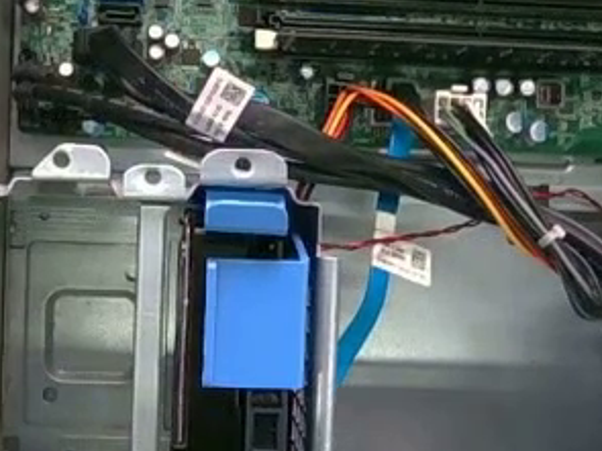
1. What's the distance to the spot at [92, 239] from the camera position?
The distance from the camera to the spot at [92, 239] is 309mm.
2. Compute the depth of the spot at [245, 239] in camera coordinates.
Along the camera's viewing axis, the spot at [245, 239] is 167mm out.
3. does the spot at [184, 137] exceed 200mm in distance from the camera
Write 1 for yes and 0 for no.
1
